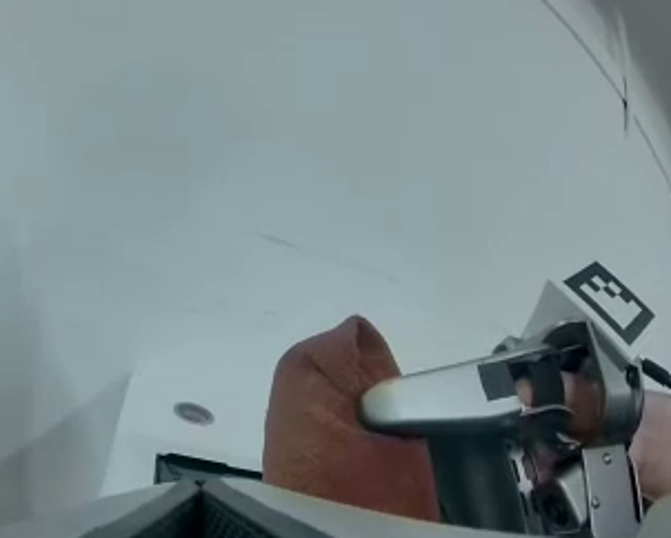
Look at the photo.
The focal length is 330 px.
In this picture, how far from the camera is point (96,21)?
A) 87.6 cm B) 12.0 cm C) 45.2 cm D) 23.3 cm
-> C
Looking at this photo, what's the depth of point (245,425)?
A) 14.7 cm B) 27.3 cm C) 8.0 cm D) 50.4 cm
-> D
Compute the depth of point (403,476) in camera coordinates.
A) 43.6 cm B) 22.2 cm C) 15.8 cm D) 31.1 cm
-> C
Compared with point (352,372), is point (256,90) farther from the camera?
A) No B) Yes
-> B
Point (356,354) is how far from the camera?
A) 9.9 cm B) 19.4 cm C) 38.1 cm D) 74.8 cm
-> B
How far is point (256,12) from where the picture was taken?
A) 59.1 cm B) 89.0 cm C) 39.2 cm
-> A
Measure how far point (256,12) and point (245,425) are from each other.
A) 77.1 cm B) 163.5 cm C) 36.4 cm
-> A
Length of the straight line joining point (256,90) and point (403,476)?
A) 63.8 cm B) 121.3 cm
-> A
